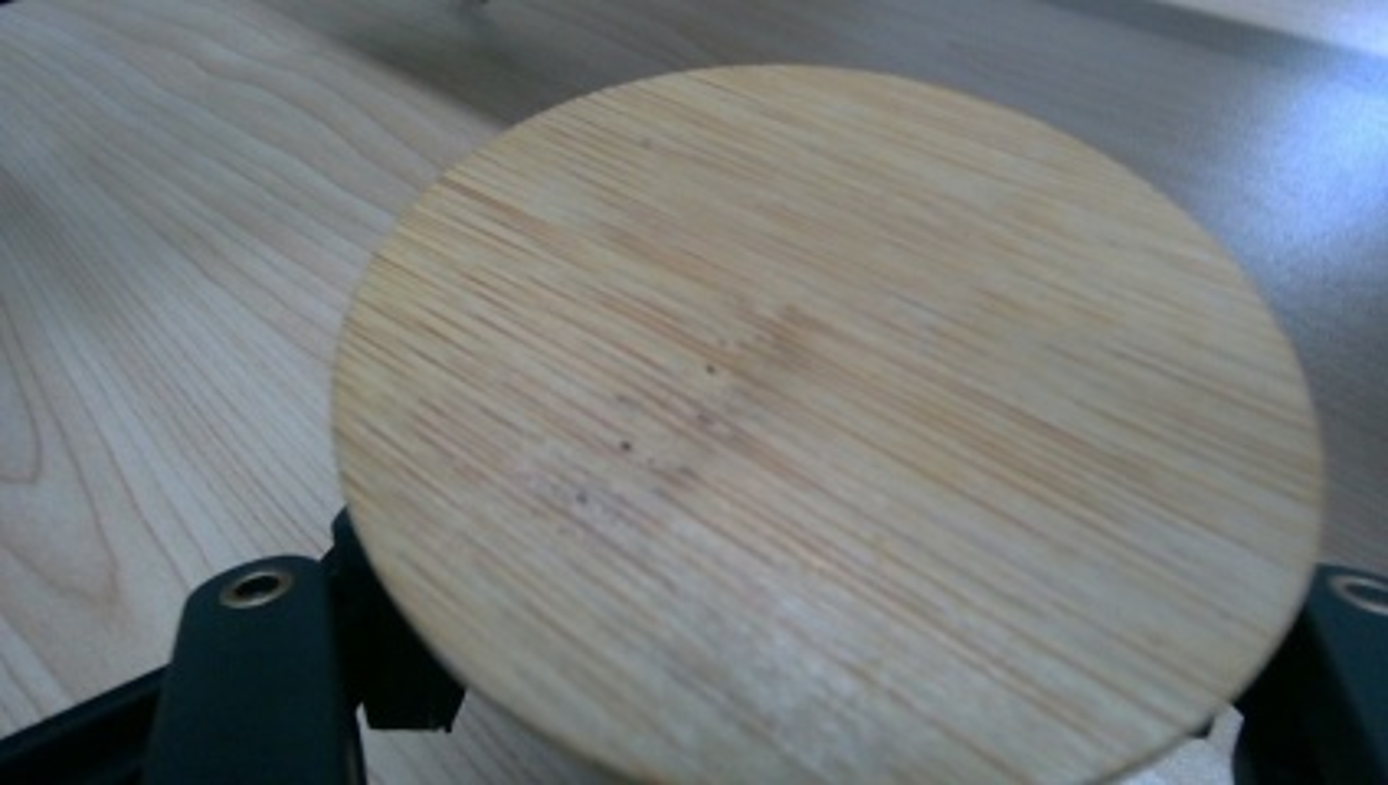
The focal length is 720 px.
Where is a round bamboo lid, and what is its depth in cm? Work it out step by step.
Location: (826, 430)
Edges: (335, 425), (1314, 425)
Span in pixels = 1314 − 335 = 979 px
Actual span ≈ 9.5 cm
Depth = focal length × actual span ÷ span in pixels = 720 × 9.5 ÷ 979 = 7.0 cm
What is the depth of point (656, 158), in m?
0.091
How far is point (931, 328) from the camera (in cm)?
7.5
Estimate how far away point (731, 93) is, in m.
0.098
